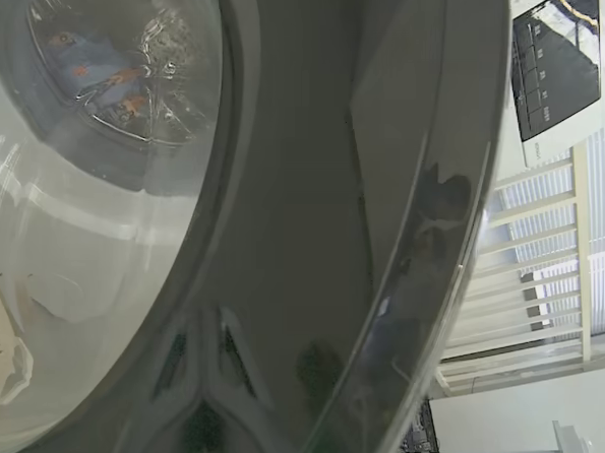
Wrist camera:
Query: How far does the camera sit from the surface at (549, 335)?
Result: approx. 2118 millimetres
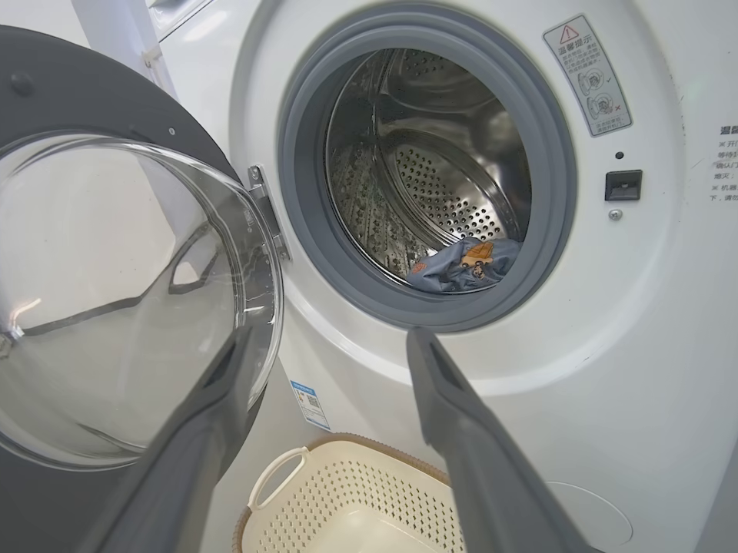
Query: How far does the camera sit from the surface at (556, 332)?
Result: approx. 363 millimetres
